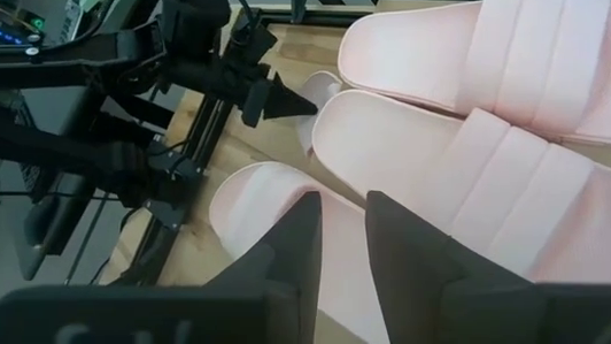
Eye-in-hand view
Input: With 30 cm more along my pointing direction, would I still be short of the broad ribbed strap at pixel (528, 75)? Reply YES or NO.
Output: NO.
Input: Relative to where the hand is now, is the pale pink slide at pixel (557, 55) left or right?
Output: right
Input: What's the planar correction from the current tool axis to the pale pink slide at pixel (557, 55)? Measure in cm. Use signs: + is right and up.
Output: (13.4, 2.5)
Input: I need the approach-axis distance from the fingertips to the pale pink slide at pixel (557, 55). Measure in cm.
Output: 12.7
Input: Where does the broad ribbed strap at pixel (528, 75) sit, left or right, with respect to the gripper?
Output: right
